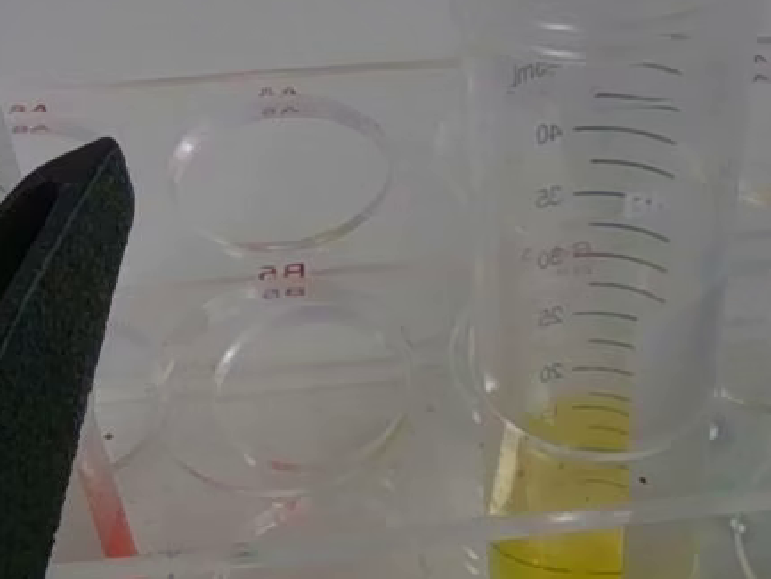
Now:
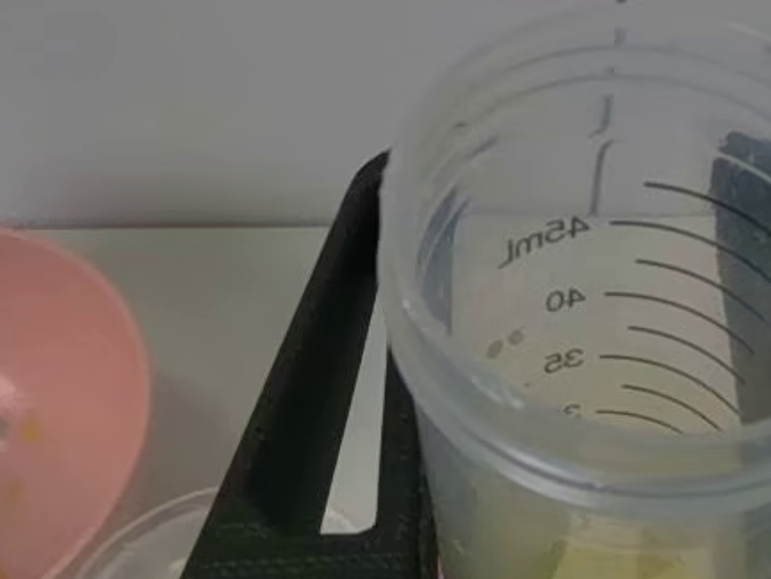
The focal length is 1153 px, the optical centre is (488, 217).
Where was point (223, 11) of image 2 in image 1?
out of view
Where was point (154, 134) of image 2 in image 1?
out of view
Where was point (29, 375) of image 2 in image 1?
out of view
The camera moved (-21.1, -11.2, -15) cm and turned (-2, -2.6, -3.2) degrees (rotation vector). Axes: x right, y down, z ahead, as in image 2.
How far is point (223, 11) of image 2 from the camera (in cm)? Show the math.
In image 1: out of view, so can't triangulate
Depth by eye ≈ 38.9 cm
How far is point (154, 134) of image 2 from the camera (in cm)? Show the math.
In image 1: out of view, so can't triangulate
Depth by eye ≈ 43.1 cm
